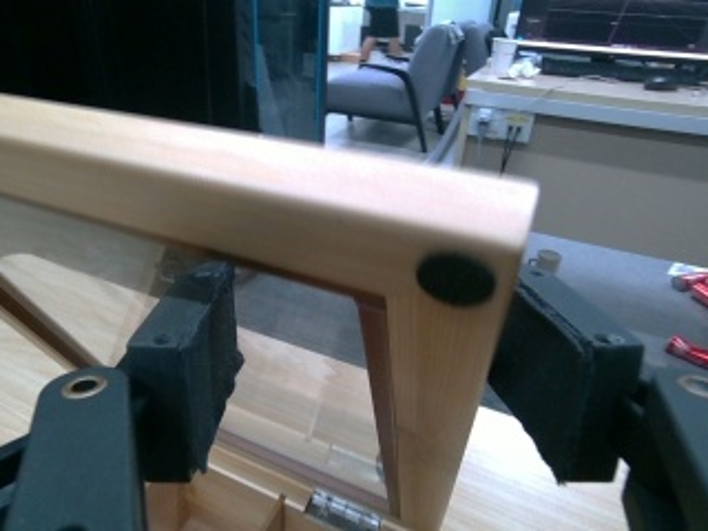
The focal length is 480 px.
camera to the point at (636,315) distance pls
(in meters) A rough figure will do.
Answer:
1.74
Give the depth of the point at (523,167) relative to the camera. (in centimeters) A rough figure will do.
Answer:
143
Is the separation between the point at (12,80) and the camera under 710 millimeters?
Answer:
no
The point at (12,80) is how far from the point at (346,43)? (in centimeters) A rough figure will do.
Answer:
307
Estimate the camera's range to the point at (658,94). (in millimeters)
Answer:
1334
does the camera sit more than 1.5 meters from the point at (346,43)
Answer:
yes
